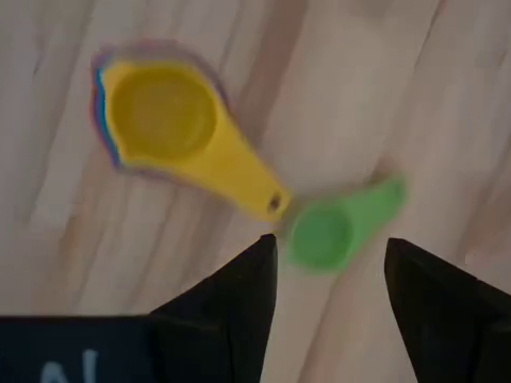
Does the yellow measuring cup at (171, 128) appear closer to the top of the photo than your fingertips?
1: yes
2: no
1
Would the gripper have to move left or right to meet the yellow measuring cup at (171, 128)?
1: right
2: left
2
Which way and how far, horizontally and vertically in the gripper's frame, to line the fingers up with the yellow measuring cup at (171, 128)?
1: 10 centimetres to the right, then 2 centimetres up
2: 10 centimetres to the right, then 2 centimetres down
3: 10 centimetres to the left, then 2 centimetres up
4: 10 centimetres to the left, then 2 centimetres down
3
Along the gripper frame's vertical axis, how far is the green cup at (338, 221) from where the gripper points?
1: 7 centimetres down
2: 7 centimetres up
1
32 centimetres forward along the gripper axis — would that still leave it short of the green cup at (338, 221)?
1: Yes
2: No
2
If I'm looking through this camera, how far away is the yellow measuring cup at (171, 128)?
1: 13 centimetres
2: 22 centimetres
2
